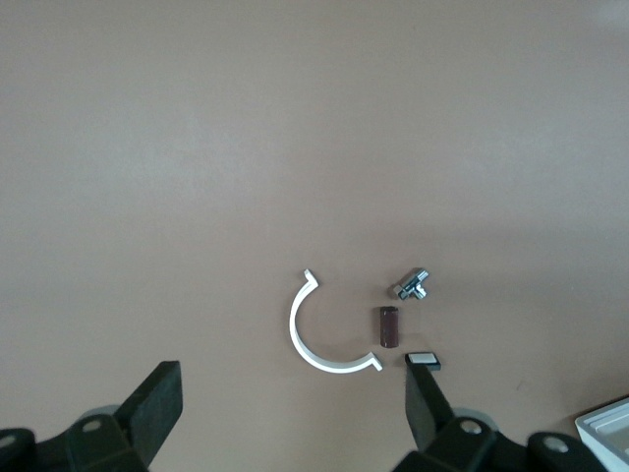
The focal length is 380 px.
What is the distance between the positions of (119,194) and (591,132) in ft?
2.446

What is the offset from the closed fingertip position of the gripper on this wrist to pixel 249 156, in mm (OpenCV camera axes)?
(-95, -191, 424)

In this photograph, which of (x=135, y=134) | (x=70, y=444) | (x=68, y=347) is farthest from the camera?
(x=68, y=347)

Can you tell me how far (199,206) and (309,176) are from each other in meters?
0.179

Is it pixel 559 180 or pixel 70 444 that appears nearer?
pixel 70 444

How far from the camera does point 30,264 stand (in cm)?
60.4

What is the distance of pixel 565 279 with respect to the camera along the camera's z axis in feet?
2.040

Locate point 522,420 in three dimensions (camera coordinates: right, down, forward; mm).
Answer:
(354, 311, 653)

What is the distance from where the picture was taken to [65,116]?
1.889 ft

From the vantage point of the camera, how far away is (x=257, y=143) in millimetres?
586

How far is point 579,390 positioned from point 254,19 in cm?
80.5

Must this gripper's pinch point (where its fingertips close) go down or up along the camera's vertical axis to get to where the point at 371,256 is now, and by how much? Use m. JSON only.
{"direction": "up", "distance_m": 0.037}

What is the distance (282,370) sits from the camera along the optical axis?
633mm

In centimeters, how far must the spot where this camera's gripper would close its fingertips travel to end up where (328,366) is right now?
47.3

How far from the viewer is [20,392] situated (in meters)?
0.631

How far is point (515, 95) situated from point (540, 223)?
20.5 cm

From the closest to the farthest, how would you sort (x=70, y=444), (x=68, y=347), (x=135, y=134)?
(x=70, y=444), (x=135, y=134), (x=68, y=347)

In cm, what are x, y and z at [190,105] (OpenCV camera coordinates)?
(-19.4, -20.5, 57.7)

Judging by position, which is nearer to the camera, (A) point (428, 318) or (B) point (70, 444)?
(B) point (70, 444)

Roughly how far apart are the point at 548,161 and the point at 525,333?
0.283 meters

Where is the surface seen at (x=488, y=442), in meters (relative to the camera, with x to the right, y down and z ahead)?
(0.045, 0.053, 0.099)

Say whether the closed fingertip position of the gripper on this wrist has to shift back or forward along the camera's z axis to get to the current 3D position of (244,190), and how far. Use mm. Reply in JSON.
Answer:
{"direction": "forward", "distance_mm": 431}

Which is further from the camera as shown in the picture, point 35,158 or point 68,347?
point 68,347

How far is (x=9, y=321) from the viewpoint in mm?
615

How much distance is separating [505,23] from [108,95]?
2.001 ft

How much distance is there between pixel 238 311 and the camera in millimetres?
620

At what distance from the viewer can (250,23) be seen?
56.3 cm
